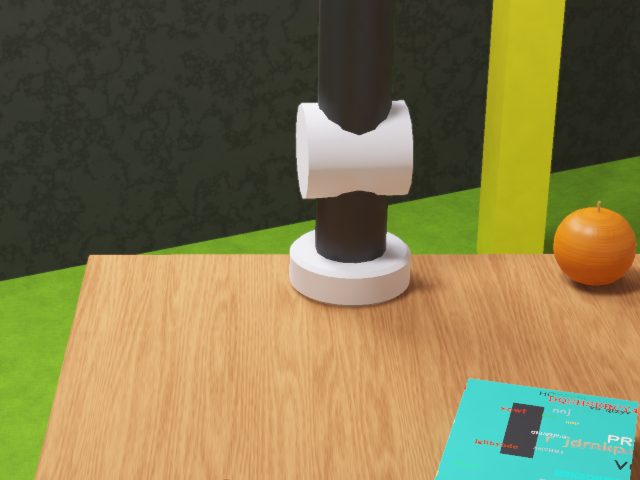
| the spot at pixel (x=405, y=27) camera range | 377cm |
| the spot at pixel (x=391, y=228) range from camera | 382cm |
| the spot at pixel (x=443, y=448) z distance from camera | 112cm |
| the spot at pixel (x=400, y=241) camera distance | 139cm |
